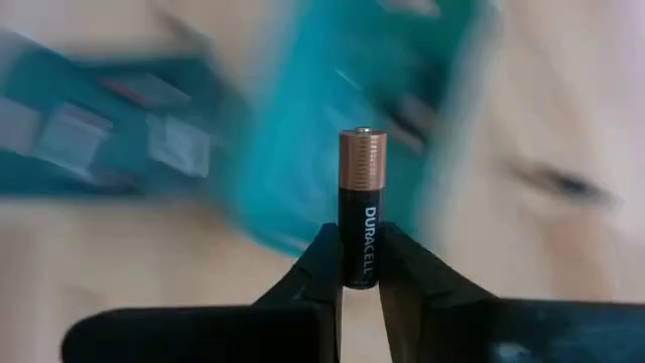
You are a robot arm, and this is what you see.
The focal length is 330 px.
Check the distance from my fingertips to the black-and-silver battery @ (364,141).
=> The gap is 4 cm.
